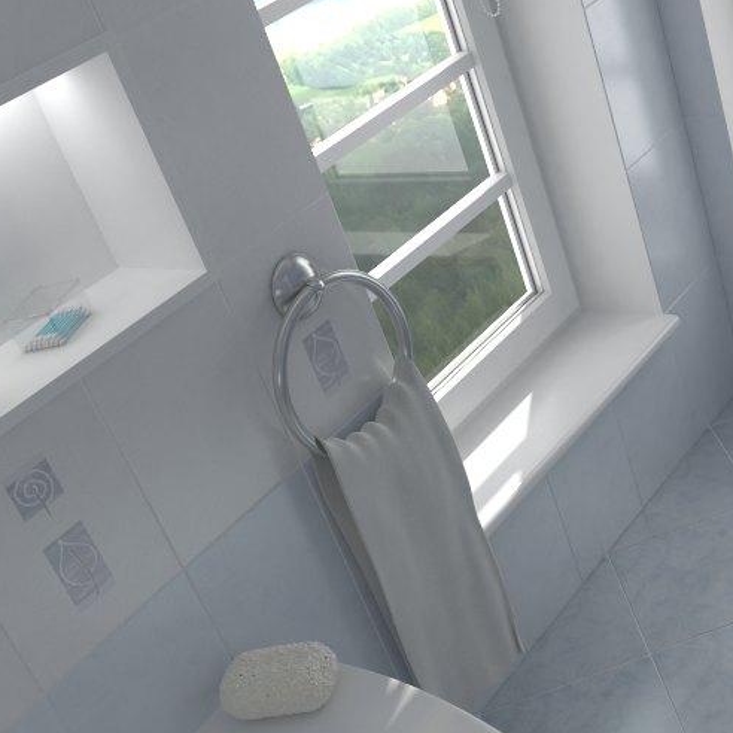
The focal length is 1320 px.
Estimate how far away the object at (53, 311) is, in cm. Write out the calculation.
Edge pixels: (11, 336), (87, 295)
Physical size: about 11.5 cm
Size in pixels = sqrt((87 - 11)^2 + (336 - 295)^2) = 86 px
Depth = focal length * physical size / size in pixels = 1320 * 11.5 / 86 = 176.5 cm
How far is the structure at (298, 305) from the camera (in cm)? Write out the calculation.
Edge pixels: (311, 262), (311, 454)
Physical size: about 29.4 cm
Size in pixels = 454 - 262 = 192 px
Depth = focal length * physical size / size in pixels = 1320 * 29.4 / 192 = 202.1 cm
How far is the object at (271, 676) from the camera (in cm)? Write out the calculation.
Edge pixels: (219, 689), (337, 673)
Physical size: about 16.9 cm
Size in pixels = sqrt((337 - 219)^2 + (689 - 673)^2) = 119 px
Depth = focal length * physical size / size in pixels = 1320 * 16.9 / 119 = 187.5 cm
